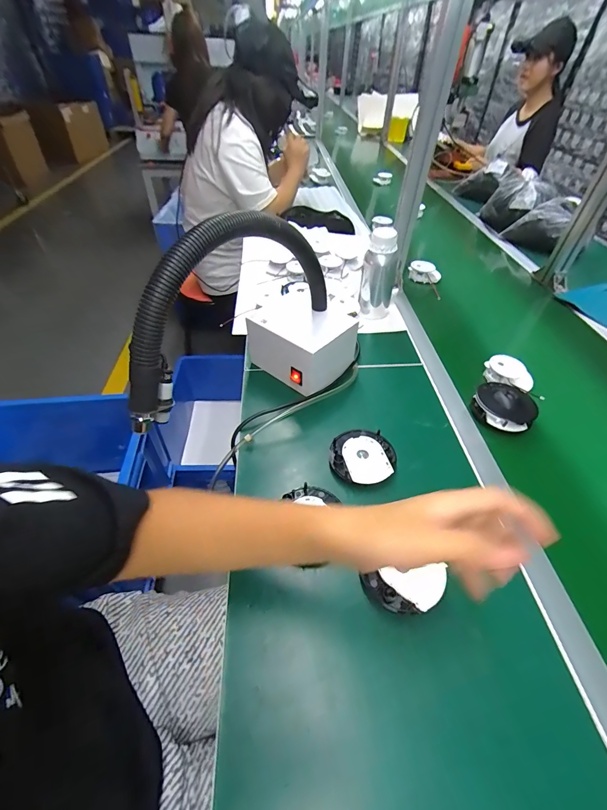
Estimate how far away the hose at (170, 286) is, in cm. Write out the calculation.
Opposite edges: (127, 403), (322, 275)
Actual size ≈ 29.6 cm
Size in the image = √((322 - 127)² + (403 - 275)²) = 233 px
Focal length ≈ 340 px
Distance = focal length · actual size / size in the image = 340 · 29.6 / 233 = 43.2 cm
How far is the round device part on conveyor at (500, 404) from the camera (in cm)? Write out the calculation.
Opposite edges: (475, 390), (535, 420)
Actual size ≈ 11.1 cm
Size in the image = √((535 - 475)² + (420 - 390)²) = 67 px
Distance = focal length · actual size / size in the image = 340 · 11.1 / 67 = 56.3 cm
